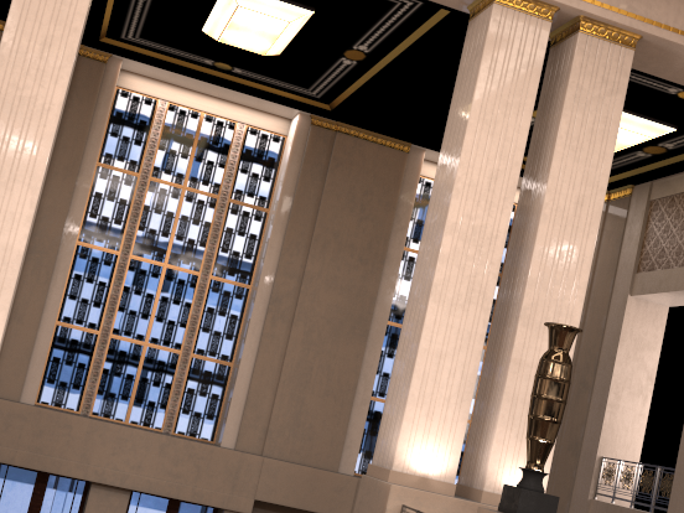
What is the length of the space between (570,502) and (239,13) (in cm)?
919

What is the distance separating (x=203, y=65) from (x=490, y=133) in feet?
23.0

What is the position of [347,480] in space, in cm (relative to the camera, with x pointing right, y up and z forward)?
(9, -361, 1749)

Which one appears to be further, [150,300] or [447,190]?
[150,300]

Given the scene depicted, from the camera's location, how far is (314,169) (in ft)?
59.8

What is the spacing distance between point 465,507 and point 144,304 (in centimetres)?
837

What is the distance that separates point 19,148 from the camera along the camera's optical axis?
10.4 m

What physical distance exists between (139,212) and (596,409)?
8048mm

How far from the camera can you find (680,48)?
12.4m

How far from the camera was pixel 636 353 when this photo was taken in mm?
17352

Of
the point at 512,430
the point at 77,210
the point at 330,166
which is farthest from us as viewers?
the point at 330,166

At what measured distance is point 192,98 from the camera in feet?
60.2

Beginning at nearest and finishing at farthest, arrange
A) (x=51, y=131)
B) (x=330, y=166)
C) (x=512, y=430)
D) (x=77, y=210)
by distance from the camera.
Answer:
1. (x=51, y=131)
2. (x=512, y=430)
3. (x=77, y=210)
4. (x=330, y=166)

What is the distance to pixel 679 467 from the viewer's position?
14864 millimetres

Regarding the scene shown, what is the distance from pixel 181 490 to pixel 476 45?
8.50 metres

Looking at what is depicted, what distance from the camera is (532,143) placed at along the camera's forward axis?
41.3 ft

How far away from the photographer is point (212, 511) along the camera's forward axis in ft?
57.1

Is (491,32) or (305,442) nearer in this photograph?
(491,32)

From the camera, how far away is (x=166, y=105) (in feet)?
59.8

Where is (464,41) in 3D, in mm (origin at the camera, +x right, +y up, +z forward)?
(1500, 2643, 13618)

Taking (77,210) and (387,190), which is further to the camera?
(387,190)

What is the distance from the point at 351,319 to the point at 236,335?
1951 mm

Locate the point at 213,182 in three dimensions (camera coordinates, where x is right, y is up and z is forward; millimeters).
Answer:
(-2156, 1233, 18349)
